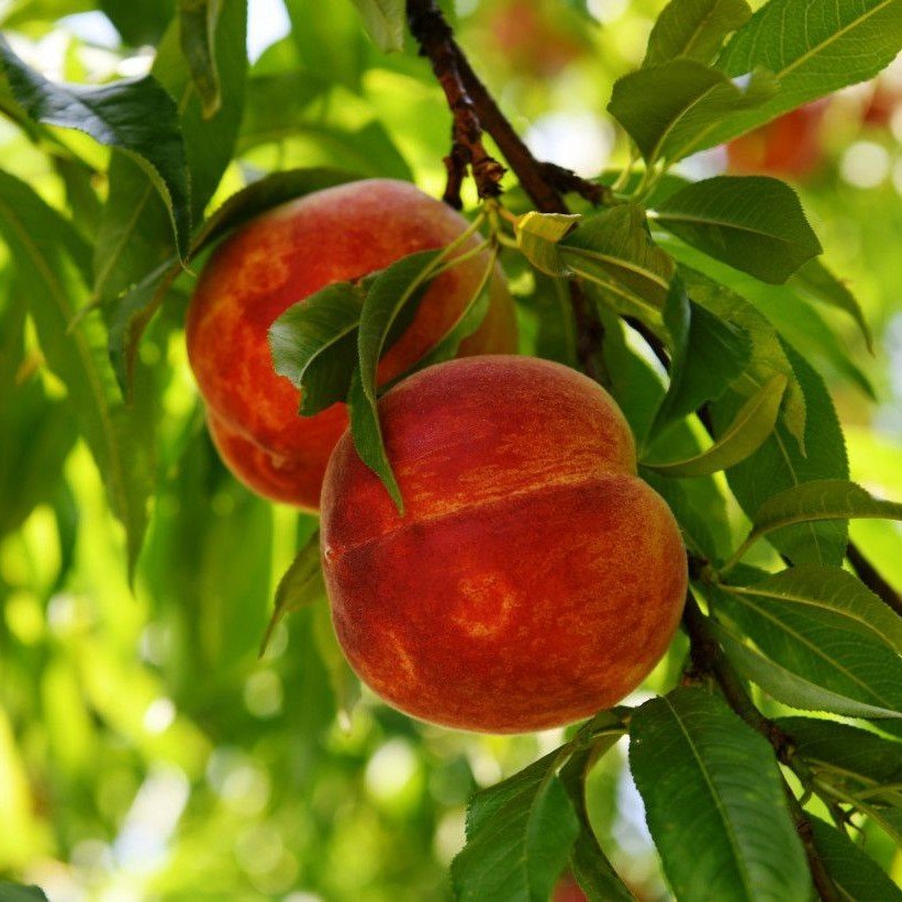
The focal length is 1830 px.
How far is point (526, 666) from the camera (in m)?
0.357
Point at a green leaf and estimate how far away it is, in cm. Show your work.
Position in the image: (370, 351)
Opposite edges: (392, 500), (401, 258)
Span in the image = sqrt((401 - 392)^2 + (500 - 258)^2) = 242 px
Real span: about 5.0 cm
Depth = focal length * real span / span in the image = 1830 * 5.0 / 242 = 37.8 cm
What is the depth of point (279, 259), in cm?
42.6
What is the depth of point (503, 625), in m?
0.353
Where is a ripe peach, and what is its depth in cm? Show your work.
Position in the image: (500, 549)
Opposite edges: (457, 362), (543, 727)
Span in the image = sqrt((543 - 457)^2 + (727 - 362)^2) = 375 px
Real span: about 7.5 cm
Depth = focal length * real span / span in the image = 1830 * 7.5 / 375 = 36.6 cm
